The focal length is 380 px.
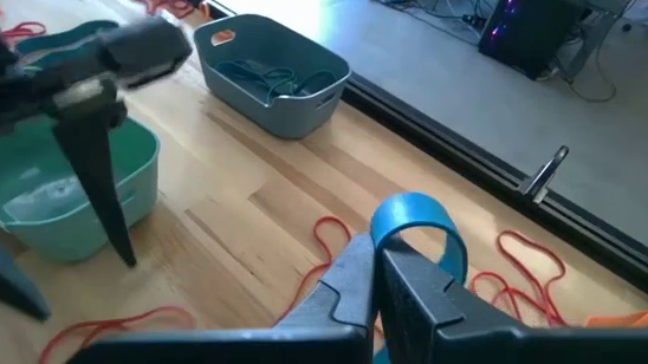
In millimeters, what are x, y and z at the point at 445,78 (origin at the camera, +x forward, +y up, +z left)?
(2301, 629, -740)

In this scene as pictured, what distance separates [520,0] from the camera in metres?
2.340

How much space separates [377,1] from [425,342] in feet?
10.582

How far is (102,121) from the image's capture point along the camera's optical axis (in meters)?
0.166

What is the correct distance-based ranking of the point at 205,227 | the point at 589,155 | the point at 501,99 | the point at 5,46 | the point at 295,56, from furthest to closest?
1. the point at 501,99
2. the point at 589,155
3. the point at 295,56
4. the point at 205,227
5. the point at 5,46

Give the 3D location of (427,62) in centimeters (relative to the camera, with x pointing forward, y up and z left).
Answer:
(240.5, 76.1, -65.9)

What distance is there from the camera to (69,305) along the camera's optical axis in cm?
25.2

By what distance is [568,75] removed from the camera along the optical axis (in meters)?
2.560

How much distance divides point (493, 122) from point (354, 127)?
74.11 inches

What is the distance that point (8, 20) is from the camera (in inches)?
17.84

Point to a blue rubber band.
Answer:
[421,223]

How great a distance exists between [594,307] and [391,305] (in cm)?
32.3

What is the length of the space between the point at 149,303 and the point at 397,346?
22.9cm

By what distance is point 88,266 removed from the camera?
27.1 centimetres

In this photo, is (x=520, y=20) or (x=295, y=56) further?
(x=520, y=20)

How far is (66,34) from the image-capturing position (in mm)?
437

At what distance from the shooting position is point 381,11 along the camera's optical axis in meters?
2.825

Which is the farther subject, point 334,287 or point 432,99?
point 432,99
